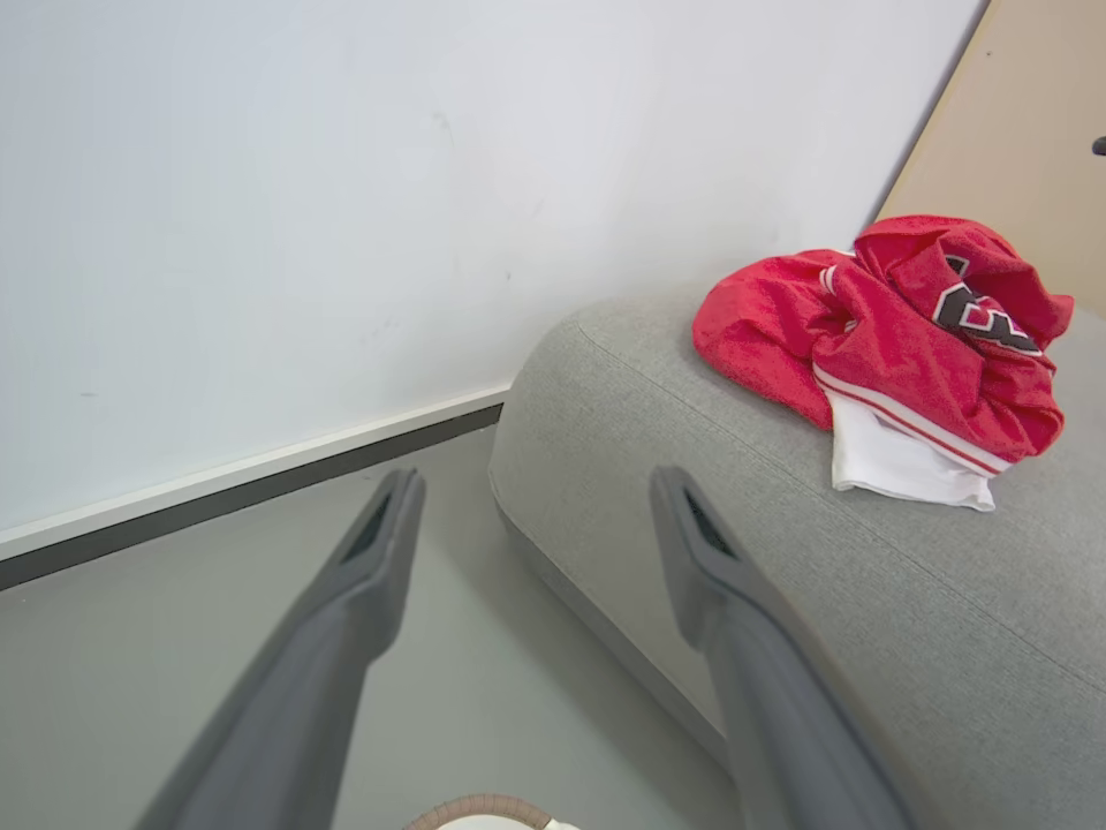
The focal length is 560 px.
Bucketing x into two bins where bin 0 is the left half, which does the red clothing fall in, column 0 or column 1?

column 1

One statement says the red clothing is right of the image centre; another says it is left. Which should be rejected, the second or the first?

the second

